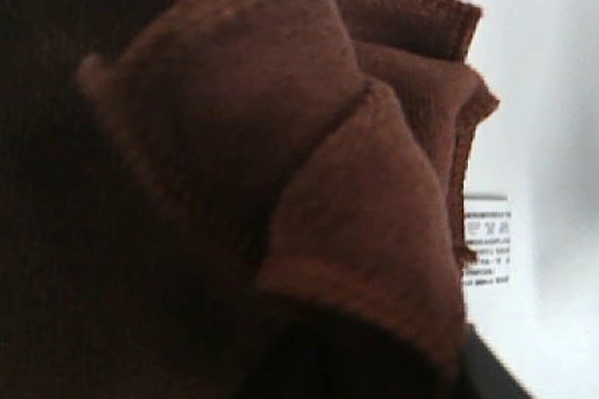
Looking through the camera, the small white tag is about 20.3 centimetres away.
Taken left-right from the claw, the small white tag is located 3.3 centimetres to the right.
